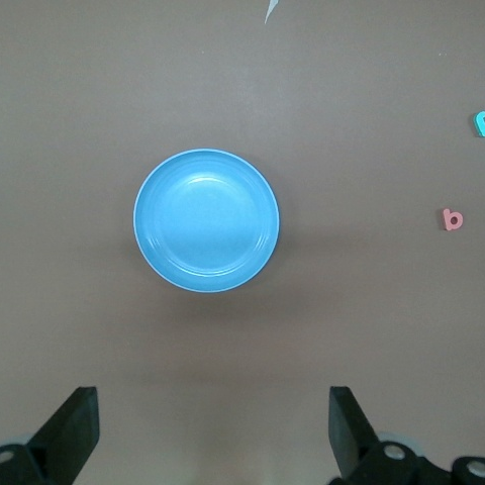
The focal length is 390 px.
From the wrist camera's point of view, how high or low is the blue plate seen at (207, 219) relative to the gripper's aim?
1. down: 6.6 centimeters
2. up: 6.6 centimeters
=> 2.
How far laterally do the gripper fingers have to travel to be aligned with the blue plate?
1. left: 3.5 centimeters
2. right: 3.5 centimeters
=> 1.
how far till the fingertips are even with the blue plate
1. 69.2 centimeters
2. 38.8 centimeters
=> 2.
